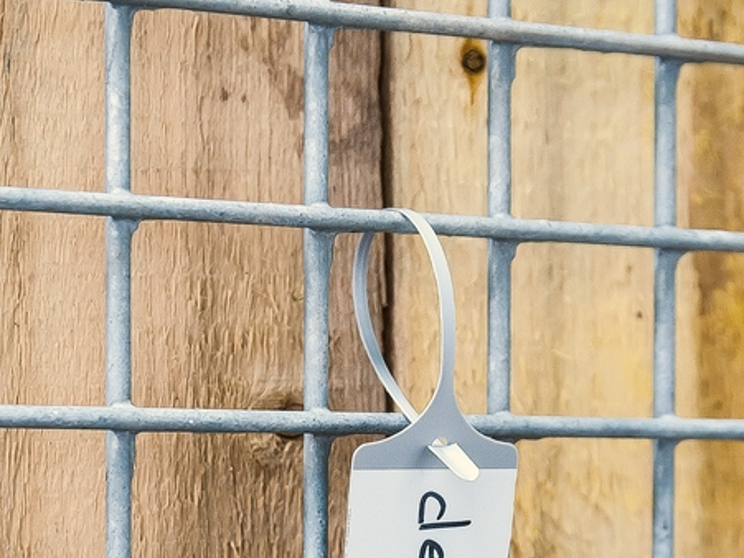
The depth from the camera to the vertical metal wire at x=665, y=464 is 0.436 meters.
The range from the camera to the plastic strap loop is 0.385 meters.
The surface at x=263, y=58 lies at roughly 0.461 meters from the camera.
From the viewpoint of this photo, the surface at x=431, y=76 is 0.475 meters away.
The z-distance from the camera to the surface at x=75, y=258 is 0.451 meters.
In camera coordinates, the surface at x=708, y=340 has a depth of 0.502 meters.
